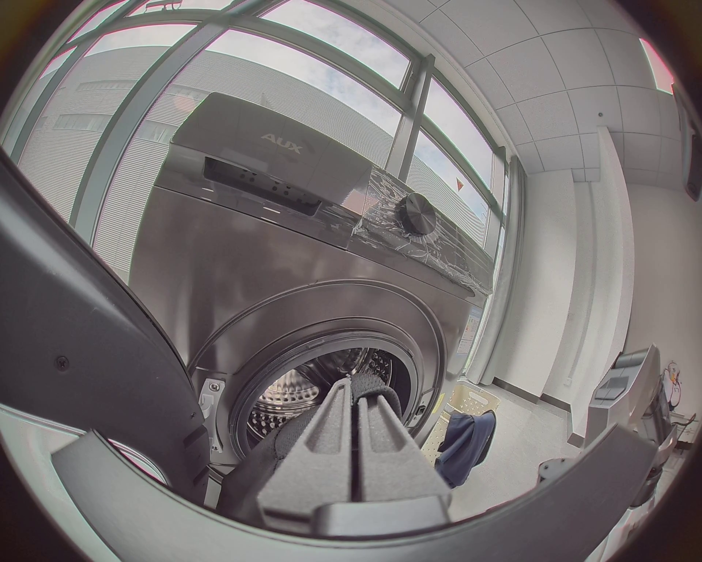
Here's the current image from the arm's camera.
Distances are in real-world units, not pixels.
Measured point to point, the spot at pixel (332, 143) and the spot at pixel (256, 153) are 87 mm apart.
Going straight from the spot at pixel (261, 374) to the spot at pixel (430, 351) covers 280 mm.
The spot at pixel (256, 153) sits 145 mm from the camera.
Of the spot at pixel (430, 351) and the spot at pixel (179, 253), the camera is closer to the spot at pixel (179, 253).
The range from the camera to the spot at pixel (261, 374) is 190 mm.
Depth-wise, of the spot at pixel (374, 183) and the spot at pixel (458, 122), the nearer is the spot at pixel (374, 183).
